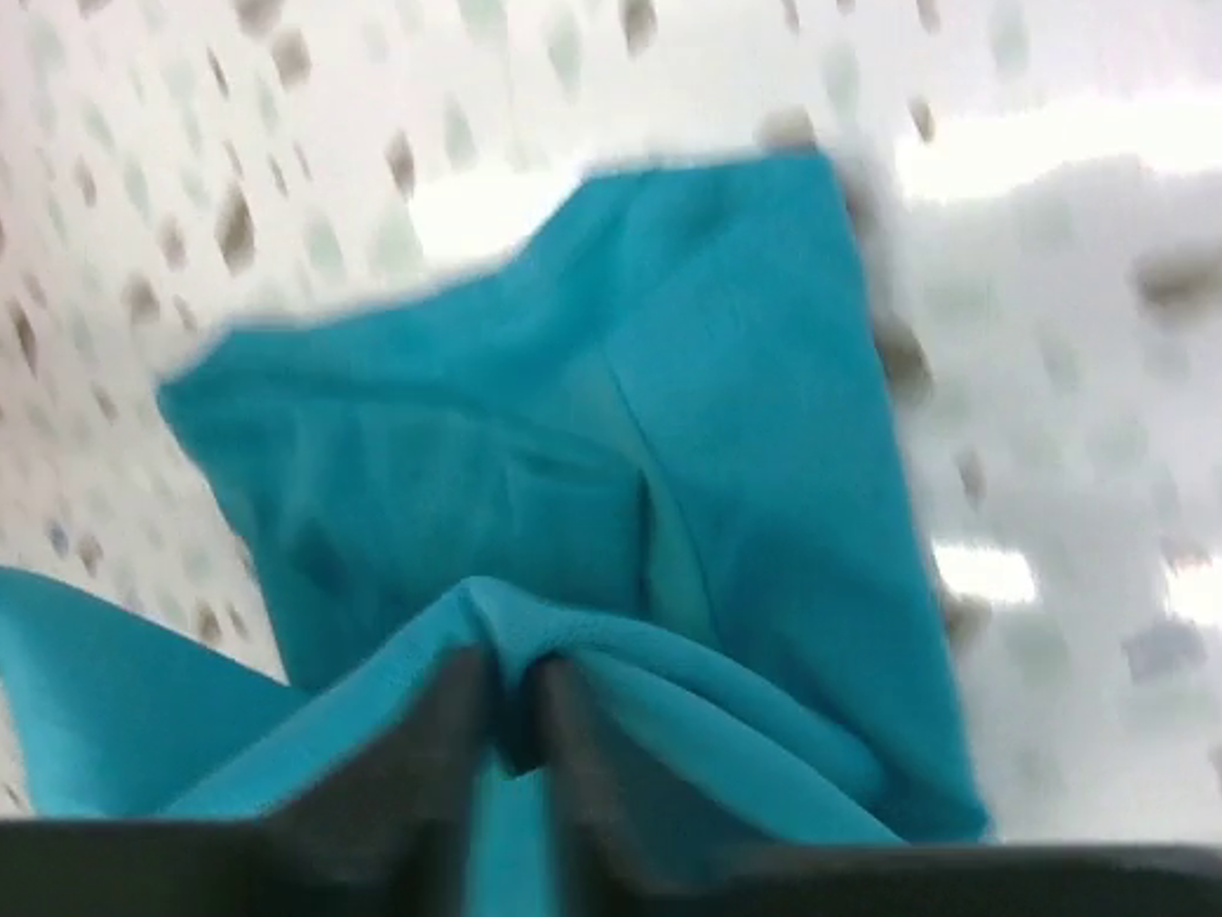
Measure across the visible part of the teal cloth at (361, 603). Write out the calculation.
Physical size ≈ 21.9 cm
Endpoints: (9, 684), (902, 481)
Apparent size = √((902 - 9)² + (684 - 481)²) = 916 px
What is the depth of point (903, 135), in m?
0.211
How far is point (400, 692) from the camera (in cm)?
12.1
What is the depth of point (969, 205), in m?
0.209
